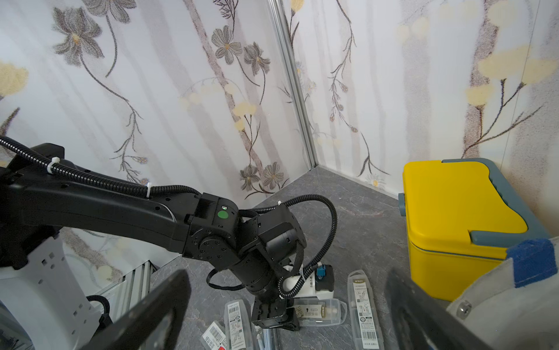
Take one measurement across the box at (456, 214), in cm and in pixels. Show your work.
Actual size ≈ 20.0 cm
Edges: (408, 246), (507, 181)
Apparent size = √((507 - 408)² + (246 - 181)²) = 118 px
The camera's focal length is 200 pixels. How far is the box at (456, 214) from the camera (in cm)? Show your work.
Depth = focal length × actual size / apparent size = 200 × 20.0 / 118 = 33.9 cm
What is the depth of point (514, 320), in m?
0.18
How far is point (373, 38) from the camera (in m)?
0.48
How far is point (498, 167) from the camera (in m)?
0.39
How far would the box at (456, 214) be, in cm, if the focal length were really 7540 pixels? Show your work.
Depth = focal length × actual size / apparent size = 7540 × 20.0 / 118 = 1278.0 cm
